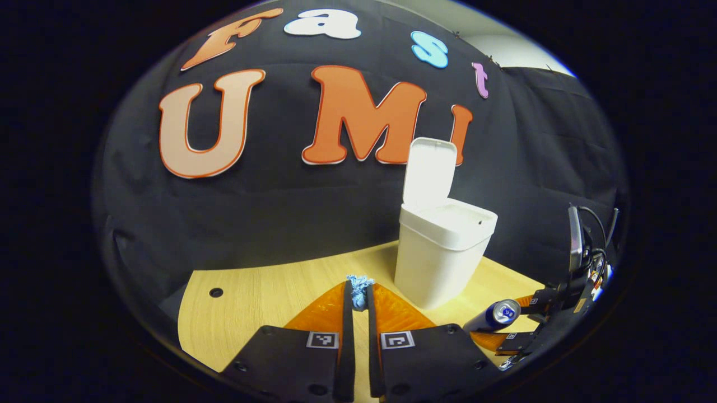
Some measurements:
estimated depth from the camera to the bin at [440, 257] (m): 0.317
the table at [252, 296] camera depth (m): 0.380
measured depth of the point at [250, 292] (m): 0.394
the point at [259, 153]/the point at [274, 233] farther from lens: point at [274, 233]
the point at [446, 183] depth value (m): 0.497
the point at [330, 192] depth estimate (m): 0.483
